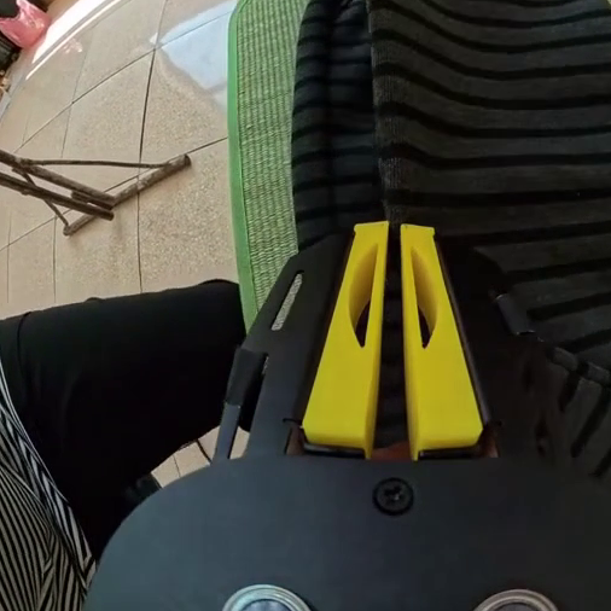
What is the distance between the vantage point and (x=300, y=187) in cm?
20.0

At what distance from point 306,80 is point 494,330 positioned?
20.4 centimetres

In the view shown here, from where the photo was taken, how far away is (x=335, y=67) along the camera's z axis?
18.9 centimetres

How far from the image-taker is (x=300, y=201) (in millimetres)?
200

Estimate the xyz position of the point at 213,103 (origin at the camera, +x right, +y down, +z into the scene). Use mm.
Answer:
(-263, -492, 765)

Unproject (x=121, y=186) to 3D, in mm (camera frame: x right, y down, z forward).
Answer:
(-529, -296, 859)

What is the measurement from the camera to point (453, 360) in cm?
7.1

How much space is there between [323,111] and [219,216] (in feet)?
1.947

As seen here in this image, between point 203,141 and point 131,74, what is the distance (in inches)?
20.04

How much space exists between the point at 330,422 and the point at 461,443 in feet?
0.086

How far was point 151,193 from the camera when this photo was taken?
82.6cm

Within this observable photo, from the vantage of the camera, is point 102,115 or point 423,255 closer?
point 423,255

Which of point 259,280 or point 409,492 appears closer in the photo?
point 409,492

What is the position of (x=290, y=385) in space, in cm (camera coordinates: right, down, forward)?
(-0.4, 1.7, 7.4)

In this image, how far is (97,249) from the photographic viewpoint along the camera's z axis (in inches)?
35.50

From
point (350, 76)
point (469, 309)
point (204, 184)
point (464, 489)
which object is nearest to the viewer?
point (464, 489)

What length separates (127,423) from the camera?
0.772ft

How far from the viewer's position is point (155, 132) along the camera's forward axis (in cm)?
83.5

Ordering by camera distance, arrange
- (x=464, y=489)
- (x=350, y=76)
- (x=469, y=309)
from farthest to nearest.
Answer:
(x=350, y=76) → (x=469, y=309) → (x=464, y=489)

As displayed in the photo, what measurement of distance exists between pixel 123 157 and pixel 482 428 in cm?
109.0

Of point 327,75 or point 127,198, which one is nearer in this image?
point 327,75

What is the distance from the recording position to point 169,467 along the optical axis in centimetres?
85.5

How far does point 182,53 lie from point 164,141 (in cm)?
30.5
